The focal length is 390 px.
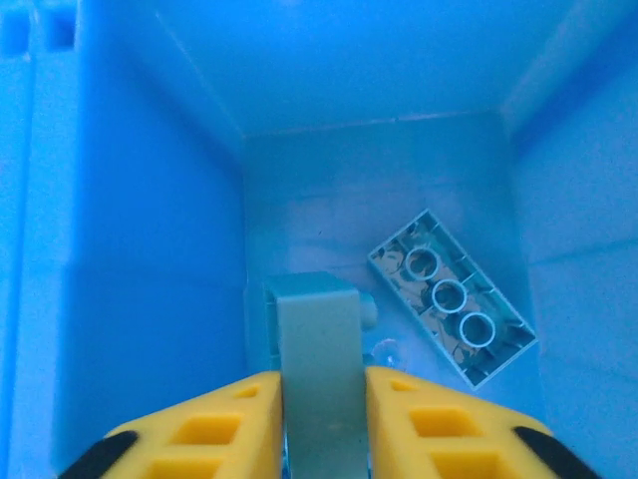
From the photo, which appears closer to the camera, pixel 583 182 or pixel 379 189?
pixel 583 182

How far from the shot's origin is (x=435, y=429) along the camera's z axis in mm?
72

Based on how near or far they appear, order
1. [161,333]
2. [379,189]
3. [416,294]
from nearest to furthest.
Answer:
[161,333], [416,294], [379,189]

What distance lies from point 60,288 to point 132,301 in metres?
0.02

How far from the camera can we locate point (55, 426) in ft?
0.23

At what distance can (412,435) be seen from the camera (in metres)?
0.06

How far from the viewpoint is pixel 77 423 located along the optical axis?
0.242 ft

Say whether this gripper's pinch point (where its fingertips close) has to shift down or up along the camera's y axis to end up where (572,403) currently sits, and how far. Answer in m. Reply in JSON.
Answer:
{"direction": "down", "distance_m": 0.024}

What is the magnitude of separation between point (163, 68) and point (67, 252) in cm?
6.6

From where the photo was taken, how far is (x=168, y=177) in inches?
4.56

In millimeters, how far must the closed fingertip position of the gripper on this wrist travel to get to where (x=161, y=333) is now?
47

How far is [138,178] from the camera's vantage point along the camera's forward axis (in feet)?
0.33

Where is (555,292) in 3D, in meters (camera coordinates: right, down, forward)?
(0.088, 0.020, 0.145)

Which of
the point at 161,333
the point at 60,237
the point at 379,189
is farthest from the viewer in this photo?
the point at 379,189

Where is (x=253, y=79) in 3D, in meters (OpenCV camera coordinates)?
(-0.024, -0.059, 0.142)

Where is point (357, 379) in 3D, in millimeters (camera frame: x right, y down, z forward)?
(8, 31, 86)

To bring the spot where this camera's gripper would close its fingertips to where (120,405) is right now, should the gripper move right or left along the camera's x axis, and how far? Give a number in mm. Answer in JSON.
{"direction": "left", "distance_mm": 45}

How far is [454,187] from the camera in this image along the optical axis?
0.18 metres

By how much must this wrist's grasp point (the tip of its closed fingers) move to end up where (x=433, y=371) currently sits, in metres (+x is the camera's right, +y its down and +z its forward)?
(0.047, 0.021, 0.071)

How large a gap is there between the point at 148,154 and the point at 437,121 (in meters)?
0.13

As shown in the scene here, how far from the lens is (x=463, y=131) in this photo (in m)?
0.18

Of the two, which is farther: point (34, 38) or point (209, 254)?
point (209, 254)

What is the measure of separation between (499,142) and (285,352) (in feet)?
0.48

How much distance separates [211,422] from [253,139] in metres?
0.14

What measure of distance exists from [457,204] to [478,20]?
0.08 metres

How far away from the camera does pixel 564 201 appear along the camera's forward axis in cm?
13.5
